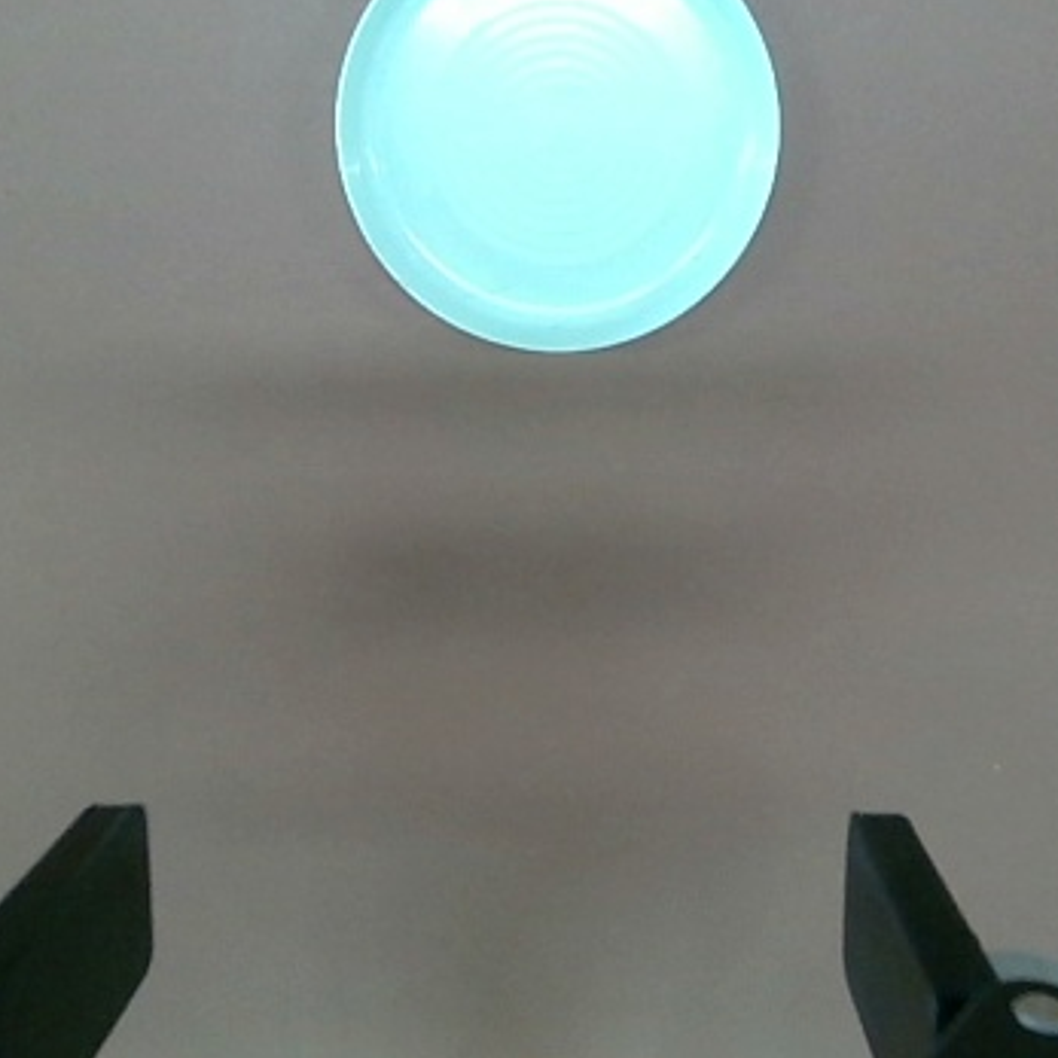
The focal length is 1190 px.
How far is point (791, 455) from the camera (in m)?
0.544
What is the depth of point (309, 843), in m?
0.581
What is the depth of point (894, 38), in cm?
50.4
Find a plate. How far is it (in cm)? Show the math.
Pixel: (556, 96)
Endpoints: (336, 125), (779, 125)
Apparent size = 779 - 336 = 443 px
True size ≈ 18.6 cm
Depth = focal length * true size / apparent size = 1190 * 18.6 / 443 = 50.0 cm
